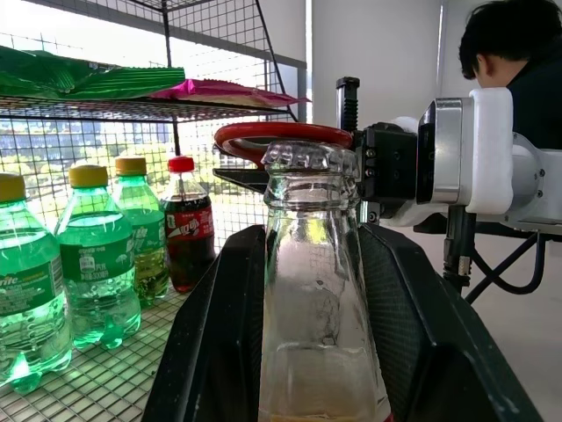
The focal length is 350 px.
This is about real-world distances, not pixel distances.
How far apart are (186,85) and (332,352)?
0.195m

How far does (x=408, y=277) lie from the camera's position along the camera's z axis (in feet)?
0.240

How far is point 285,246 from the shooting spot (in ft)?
0.317

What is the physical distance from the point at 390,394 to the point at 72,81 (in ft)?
0.591

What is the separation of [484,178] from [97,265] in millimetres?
277

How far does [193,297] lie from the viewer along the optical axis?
0.072 meters

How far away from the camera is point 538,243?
0.743ft

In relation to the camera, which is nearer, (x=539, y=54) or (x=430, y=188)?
(x=430, y=188)

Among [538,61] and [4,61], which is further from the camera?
[538,61]

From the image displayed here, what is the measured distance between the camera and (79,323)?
0.288 meters

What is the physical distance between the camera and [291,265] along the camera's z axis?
9.5cm

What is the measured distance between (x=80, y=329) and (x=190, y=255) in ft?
0.442

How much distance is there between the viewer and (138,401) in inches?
9.65

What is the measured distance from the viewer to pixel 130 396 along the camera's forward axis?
24.9cm

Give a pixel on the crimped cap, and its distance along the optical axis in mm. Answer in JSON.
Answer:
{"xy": [309, 160], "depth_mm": 93}

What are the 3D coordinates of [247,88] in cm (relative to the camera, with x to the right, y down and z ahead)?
(-2.6, -9.0, 25.2)

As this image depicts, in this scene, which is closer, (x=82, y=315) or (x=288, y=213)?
(x=288, y=213)

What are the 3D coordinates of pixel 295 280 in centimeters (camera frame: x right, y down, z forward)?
(0.3, 1.9, 9.5)

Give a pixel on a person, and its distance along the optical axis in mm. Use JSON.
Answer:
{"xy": [517, 44], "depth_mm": 896}
